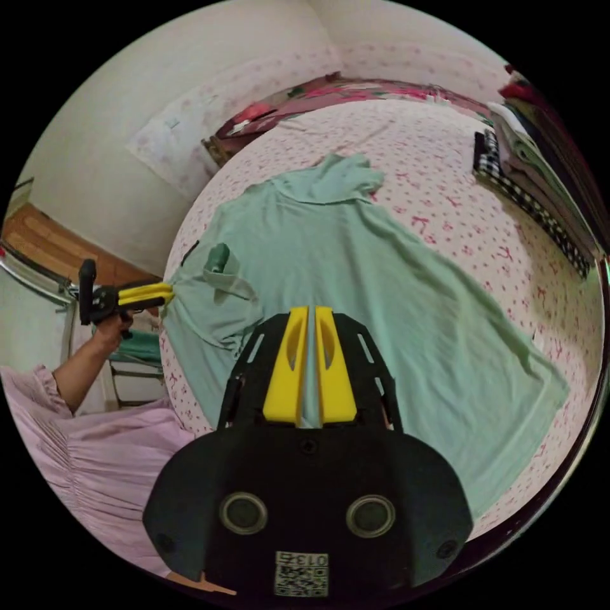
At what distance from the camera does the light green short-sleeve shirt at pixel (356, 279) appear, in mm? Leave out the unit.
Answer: 214
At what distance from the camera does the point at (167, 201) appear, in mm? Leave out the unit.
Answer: 1200
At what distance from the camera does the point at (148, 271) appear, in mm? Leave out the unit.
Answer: 1497
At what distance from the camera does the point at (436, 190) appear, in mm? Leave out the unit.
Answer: 211
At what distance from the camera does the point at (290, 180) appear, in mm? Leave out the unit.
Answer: 303
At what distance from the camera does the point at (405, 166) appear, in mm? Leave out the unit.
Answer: 244
